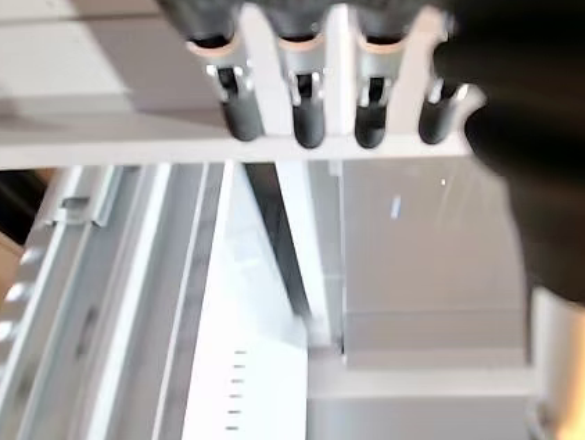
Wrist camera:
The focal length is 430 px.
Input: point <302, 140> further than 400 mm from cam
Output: no
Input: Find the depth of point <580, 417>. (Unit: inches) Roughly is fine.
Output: 3 in
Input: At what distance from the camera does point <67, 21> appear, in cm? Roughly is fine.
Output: 28 cm
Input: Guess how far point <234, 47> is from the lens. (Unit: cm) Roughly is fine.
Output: 13 cm
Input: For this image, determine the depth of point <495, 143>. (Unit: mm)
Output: 63 mm
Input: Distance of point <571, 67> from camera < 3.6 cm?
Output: no
